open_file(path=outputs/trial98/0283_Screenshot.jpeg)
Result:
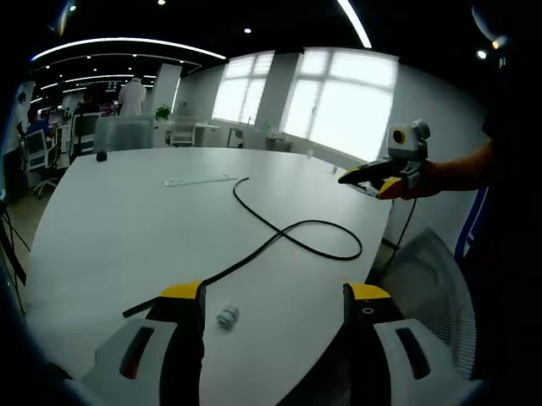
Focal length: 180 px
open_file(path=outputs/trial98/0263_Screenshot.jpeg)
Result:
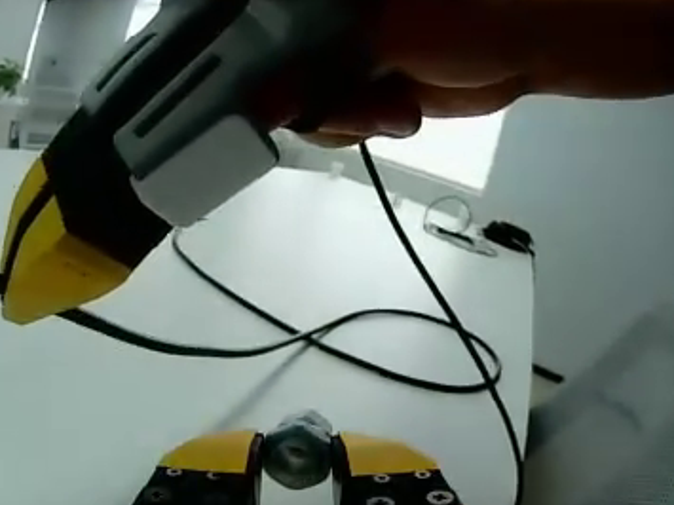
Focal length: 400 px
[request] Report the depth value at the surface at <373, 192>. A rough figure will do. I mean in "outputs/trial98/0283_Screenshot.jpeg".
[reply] 1220 millimeters.
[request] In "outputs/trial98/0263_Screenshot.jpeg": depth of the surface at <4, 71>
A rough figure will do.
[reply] 2405 millimeters.
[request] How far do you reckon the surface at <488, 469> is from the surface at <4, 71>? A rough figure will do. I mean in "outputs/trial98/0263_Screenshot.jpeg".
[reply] 4152 millimeters.
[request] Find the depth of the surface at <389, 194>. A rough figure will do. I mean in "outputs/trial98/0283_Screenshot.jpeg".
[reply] 225 millimeters.
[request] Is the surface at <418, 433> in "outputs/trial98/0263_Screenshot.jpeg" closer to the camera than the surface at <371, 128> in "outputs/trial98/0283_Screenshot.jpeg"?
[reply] Yes.
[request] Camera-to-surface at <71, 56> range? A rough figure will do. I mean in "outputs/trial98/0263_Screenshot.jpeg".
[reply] 4724 millimeters.
